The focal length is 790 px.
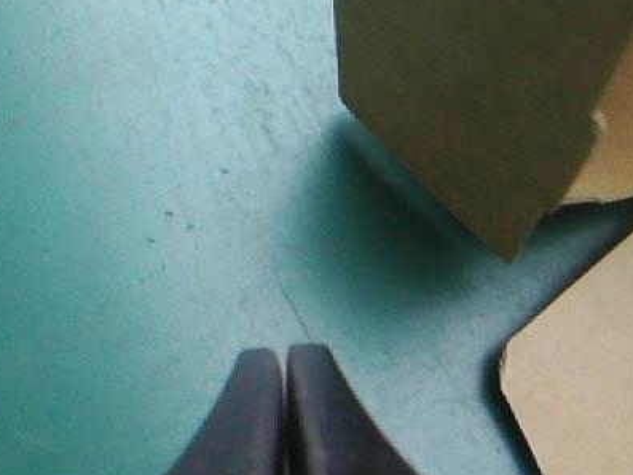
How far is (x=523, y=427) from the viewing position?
297 millimetres

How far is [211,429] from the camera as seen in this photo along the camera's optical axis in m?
0.092

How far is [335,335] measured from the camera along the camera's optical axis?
1.000 feet

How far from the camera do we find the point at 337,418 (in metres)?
0.094

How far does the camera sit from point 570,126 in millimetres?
193

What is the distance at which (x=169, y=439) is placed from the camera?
28.7cm

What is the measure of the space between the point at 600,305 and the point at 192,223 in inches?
6.42

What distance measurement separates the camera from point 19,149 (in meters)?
0.322

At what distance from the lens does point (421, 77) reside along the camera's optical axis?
0.239 m

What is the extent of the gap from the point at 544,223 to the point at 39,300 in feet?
0.666

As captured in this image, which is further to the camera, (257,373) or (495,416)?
(495,416)

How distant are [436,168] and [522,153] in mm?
62

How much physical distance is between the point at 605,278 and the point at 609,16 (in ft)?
0.603

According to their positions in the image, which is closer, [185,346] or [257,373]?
[257,373]

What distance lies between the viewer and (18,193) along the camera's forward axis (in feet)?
1.035

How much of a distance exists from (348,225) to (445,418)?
8.3 cm

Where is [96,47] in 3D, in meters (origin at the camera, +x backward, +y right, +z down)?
(-0.343, -0.098, -0.085)

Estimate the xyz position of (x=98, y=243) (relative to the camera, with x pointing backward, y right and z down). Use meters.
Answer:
(-0.311, -0.087, 0.002)

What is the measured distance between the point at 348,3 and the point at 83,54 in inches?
5.81

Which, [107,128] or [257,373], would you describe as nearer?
[257,373]

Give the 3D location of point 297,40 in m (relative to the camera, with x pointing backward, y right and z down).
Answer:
(-0.351, -0.009, -0.089)
